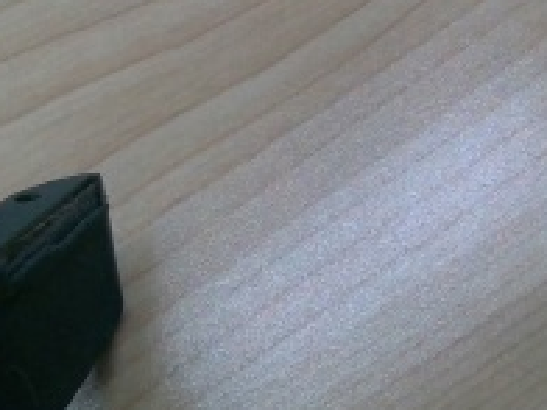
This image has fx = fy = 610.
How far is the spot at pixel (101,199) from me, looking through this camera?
8.5 cm
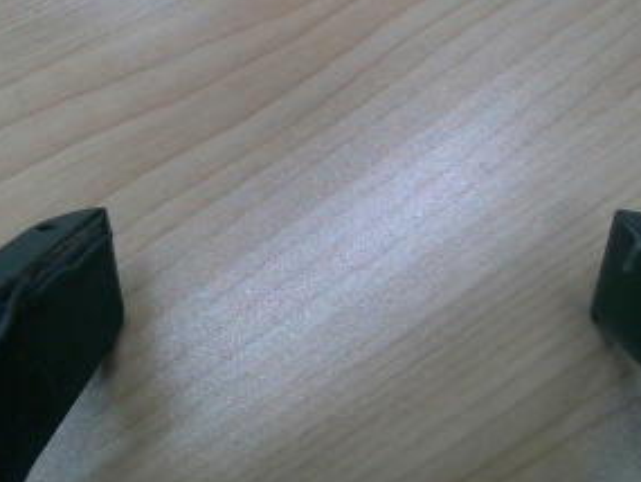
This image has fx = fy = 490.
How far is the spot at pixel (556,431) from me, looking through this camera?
9.2 cm
